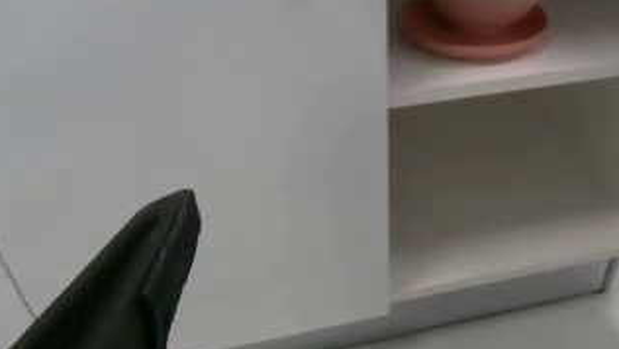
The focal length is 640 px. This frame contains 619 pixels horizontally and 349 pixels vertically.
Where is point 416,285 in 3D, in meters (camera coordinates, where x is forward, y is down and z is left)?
(0.799, 0.143, -0.137)

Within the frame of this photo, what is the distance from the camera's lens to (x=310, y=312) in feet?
2.485

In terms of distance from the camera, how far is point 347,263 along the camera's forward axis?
72.5cm

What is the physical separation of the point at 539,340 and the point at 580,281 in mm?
119

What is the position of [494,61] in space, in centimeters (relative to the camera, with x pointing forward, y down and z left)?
(67.3, -11.8, -19.7)

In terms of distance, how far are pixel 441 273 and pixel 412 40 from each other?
0.297 meters

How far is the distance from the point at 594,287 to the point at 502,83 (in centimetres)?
41.6

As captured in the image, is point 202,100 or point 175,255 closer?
point 175,255

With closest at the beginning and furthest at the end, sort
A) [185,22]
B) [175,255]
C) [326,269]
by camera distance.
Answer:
[175,255] → [185,22] → [326,269]

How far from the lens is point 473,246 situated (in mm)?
840

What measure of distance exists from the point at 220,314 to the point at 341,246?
0.160 metres

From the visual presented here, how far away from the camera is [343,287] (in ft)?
2.439

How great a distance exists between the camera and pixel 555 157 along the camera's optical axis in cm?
95.4

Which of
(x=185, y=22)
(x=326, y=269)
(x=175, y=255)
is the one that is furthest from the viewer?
(x=326, y=269)

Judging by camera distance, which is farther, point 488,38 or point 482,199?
point 482,199

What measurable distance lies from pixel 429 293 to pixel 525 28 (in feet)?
1.108

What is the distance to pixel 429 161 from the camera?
3.180ft

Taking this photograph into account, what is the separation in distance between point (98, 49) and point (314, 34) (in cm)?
17.5

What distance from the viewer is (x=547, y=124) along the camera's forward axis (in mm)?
991

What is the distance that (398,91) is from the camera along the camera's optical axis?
64.4 centimetres

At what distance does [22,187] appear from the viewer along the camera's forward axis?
0.615m

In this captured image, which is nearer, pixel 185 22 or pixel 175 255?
pixel 175 255

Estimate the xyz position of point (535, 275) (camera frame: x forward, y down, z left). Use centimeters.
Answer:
(85.9, 14.2, -31.9)
